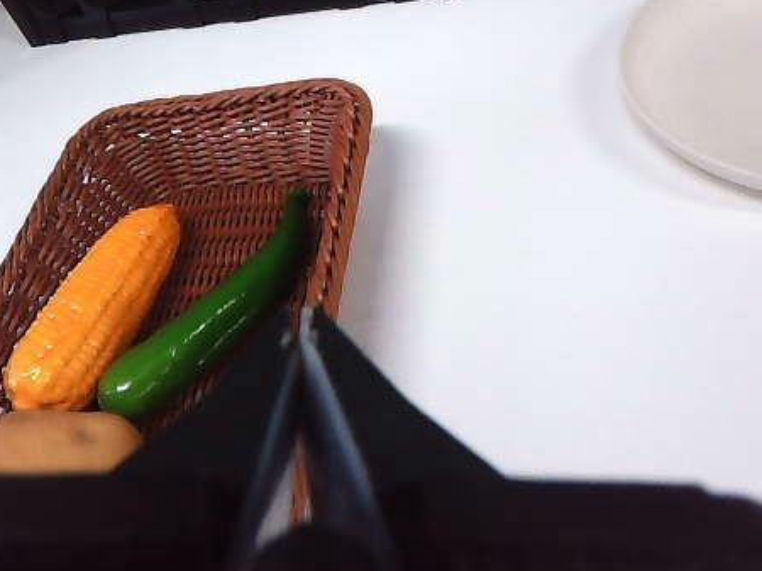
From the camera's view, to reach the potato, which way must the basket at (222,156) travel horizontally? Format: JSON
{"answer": "left"}

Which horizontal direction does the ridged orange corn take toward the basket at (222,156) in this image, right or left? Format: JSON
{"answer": "right"}

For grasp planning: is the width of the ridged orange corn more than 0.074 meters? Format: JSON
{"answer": false}

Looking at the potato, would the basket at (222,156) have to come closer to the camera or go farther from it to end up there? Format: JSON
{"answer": "closer"}

